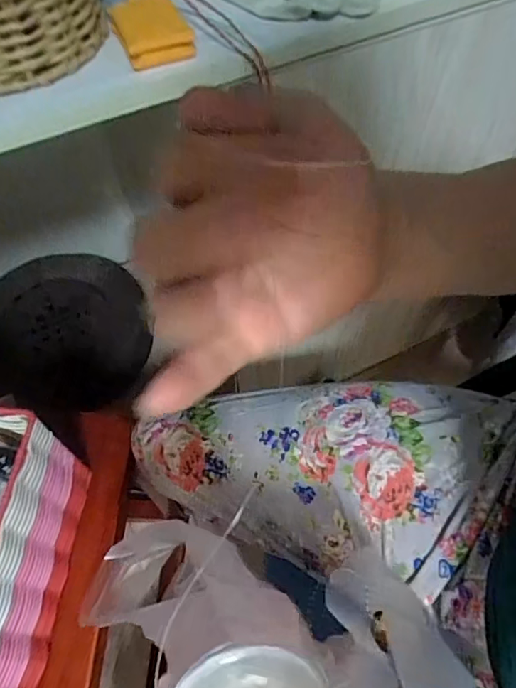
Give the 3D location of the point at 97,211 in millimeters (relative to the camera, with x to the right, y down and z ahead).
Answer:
(-384, -316, 1185)

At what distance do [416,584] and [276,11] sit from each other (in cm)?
48.0

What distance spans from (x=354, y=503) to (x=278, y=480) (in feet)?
0.224

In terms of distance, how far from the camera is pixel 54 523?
0.462 meters

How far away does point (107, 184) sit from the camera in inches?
44.48

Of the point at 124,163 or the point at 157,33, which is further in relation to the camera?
the point at 124,163

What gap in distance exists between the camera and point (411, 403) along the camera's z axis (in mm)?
474

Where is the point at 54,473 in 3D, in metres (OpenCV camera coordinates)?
(-0.187, 0.119, 0.460)

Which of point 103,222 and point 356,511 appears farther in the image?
point 103,222

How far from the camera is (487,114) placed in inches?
22.52

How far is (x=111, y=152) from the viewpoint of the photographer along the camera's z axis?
3.465 ft

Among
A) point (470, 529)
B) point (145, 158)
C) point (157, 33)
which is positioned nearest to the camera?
point (157, 33)

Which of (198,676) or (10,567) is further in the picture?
(10,567)

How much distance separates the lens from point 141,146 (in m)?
1.041

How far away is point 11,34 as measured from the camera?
317 mm

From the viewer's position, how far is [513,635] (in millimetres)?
333

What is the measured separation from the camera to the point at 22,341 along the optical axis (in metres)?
1.059

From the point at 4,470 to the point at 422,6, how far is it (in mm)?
518

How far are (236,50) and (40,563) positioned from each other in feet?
1.467

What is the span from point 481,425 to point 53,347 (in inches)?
36.09

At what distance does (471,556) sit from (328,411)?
0.542ft

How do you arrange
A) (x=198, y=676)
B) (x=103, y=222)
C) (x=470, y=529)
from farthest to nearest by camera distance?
(x=103, y=222), (x=470, y=529), (x=198, y=676)

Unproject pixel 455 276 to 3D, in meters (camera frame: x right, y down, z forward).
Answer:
(0.099, -0.034, 0.249)
